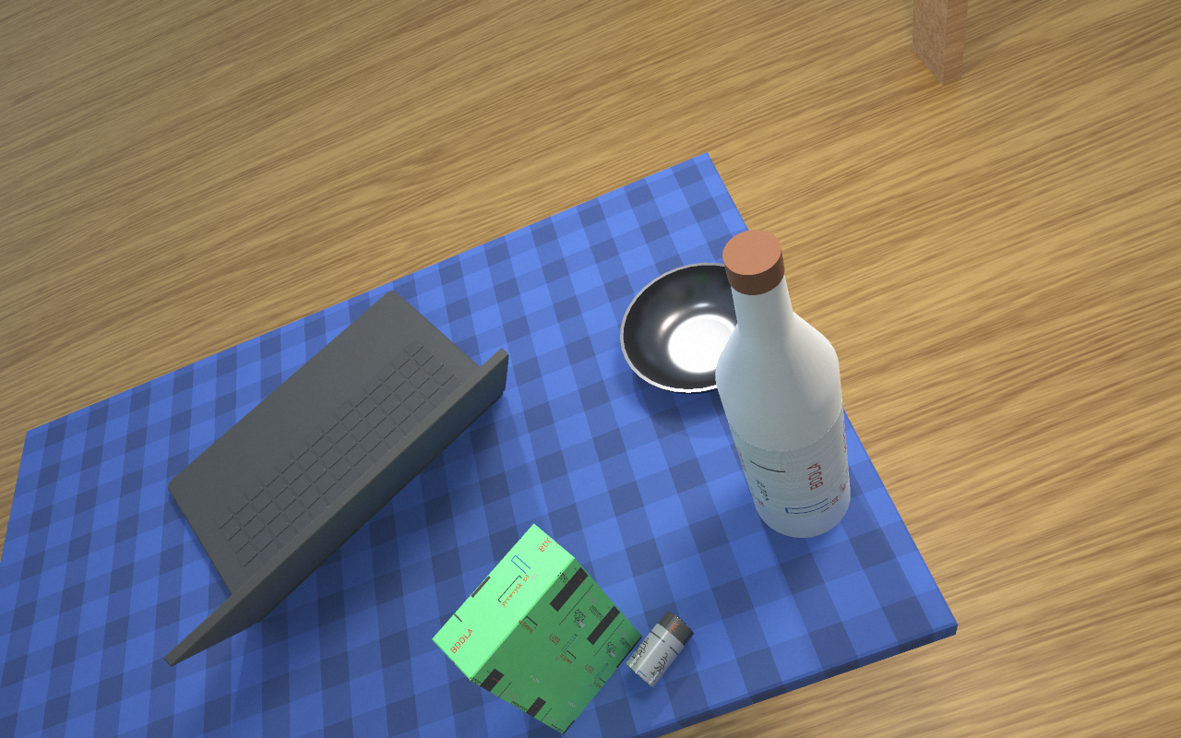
[request] Tell me if the box at (539, 633) is beyond 1000 millimeters from the camera.
[reply] No.
[request] As seen in the photo, which lies farther from the camera: the battery at (660, 648) or the laptop at (325, 457)?
[reply] The laptop.
[request] Which one is more in the foreground, point (759, 458) or point (873, 512)?
[reply] Point (759, 458).
[request] I'm trying to figure out how much farther back point (63, 124) is than point (304, 464). Any idea in mm?
[reply] 2081 millimeters.
[request] If I drew a straight line from the box at (539, 633) to point (759, 458), how long would it be in mm?
[reply] 181 millimeters.
[request] Depth of the bottle at (781, 397) from the viewer in mm?
[reply] 489 millimeters.
[request] When you look at this photo, can you tell me which of the two, point (610, 22) or point (785, 361), is positioned farther away from the camera that took it?
[reply] Point (610, 22).
[request] Does point (324, 334) sit beyond the 500 millimeters mark from the camera?
[reply] Yes.
